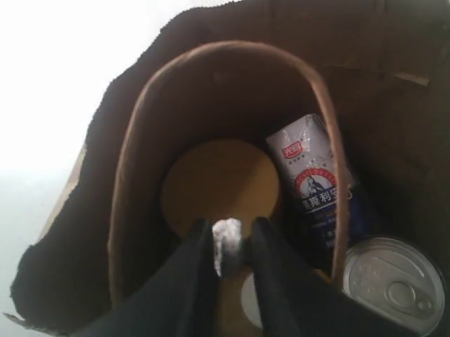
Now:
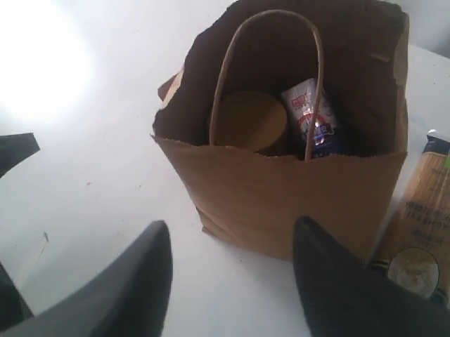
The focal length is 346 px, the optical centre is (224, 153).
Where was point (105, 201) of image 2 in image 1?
hidden
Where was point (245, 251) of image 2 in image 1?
out of view
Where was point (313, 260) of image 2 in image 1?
on the gripper
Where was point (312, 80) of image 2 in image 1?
[309, 118]
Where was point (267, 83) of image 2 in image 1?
[244, 125]
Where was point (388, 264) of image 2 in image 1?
out of view
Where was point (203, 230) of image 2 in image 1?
hidden
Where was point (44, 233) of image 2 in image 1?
out of view
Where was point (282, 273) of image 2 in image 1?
out of view
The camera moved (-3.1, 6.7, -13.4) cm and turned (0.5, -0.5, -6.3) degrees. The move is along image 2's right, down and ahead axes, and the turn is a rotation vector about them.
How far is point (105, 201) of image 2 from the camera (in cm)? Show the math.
In image 1: hidden, so can't triangulate
Depth ≈ 54.6 cm
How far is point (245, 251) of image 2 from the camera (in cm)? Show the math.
In image 1: out of view, so can't triangulate
Depth ≈ 47.2 cm
